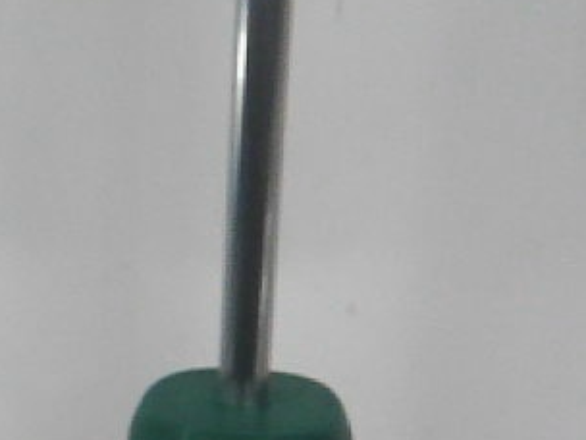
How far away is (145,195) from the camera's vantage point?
0.165 meters

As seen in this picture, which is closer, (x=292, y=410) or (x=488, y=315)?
(x=292, y=410)

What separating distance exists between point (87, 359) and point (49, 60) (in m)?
0.053

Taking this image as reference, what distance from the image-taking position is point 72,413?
171 millimetres

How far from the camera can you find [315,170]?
164 mm

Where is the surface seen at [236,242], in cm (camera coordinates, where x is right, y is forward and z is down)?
(-0.6, 10.6, 0.2)

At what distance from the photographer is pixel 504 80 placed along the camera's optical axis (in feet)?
0.525

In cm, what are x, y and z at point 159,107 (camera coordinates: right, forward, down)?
(-2.3, 16.3, -1.9)

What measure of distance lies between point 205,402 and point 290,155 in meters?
0.069

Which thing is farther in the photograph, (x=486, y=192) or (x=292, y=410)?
(x=486, y=192)

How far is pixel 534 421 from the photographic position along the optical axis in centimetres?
16.7

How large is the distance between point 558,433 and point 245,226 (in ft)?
0.289

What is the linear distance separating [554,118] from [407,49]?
2.6cm

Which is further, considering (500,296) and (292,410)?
(500,296)

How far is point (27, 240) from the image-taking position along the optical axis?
16.7 centimetres

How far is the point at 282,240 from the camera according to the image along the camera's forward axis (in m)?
0.165

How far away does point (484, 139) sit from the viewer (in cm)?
16.2

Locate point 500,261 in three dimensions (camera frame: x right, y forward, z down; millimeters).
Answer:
(35, 164, 7)

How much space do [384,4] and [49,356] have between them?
8.4 centimetres

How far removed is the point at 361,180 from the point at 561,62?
3.7 cm

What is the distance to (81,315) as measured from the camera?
0.168 meters
